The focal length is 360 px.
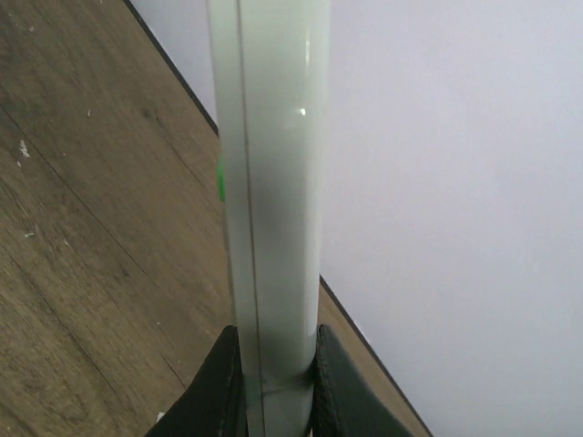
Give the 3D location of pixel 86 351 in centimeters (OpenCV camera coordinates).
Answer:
(-14.3, 9.4, 24.8)

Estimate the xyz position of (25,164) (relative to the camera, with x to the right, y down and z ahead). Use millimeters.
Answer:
(-202, -41, 269)

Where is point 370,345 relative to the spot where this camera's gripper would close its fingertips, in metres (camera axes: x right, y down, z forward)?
(0.135, 0.182, 0.506)

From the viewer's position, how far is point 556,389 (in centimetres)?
51.8

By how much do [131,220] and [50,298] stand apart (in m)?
0.10

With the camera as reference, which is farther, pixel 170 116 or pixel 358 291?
pixel 358 291

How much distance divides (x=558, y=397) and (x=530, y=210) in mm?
308

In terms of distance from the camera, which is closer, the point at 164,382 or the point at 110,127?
the point at 164,382

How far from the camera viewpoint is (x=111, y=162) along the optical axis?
0.33 metres

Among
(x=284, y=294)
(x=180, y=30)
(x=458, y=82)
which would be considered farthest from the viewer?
(x=180, y=30)

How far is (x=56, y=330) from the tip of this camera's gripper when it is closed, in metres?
0.22

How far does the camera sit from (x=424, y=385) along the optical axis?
59.8cm

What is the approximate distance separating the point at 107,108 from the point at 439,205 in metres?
0.41

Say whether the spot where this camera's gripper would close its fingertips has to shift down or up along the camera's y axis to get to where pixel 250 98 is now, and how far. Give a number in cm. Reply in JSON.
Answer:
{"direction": "up", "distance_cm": 5.0}

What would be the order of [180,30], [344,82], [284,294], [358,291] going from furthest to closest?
[358,291] → [180,30] → [344,82] → [284,294]

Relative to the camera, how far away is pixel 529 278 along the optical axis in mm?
464

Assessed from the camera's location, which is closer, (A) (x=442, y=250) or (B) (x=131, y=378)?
(B) (x=131, y=378)

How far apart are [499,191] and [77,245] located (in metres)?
0.45

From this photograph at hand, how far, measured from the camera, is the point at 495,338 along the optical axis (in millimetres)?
517

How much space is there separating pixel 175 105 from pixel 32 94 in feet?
0.55

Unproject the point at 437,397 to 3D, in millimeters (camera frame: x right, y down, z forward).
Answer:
(252, 305, 599)

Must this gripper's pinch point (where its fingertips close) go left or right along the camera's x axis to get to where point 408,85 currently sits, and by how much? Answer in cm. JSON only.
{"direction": "right", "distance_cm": 13.9}

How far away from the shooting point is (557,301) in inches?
18.27

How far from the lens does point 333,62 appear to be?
437mm

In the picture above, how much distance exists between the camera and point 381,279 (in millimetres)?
542

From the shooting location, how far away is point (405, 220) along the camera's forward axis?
1.607ft

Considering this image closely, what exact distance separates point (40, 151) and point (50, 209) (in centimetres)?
5.2
